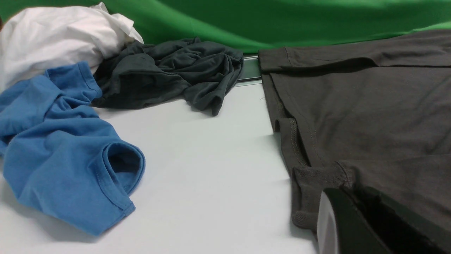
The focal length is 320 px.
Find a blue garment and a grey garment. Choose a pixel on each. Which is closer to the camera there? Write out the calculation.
Blue garment: pixel (74, 168), depth ≈ 32.2 cm
Grey garment: pixel (190, 68), depth ≈ 50.4 cm
Compare the depths: 32.2 < 50.4
Answer: blue garment
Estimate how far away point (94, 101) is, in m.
0.492
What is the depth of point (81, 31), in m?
0.478
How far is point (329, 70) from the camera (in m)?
0.541
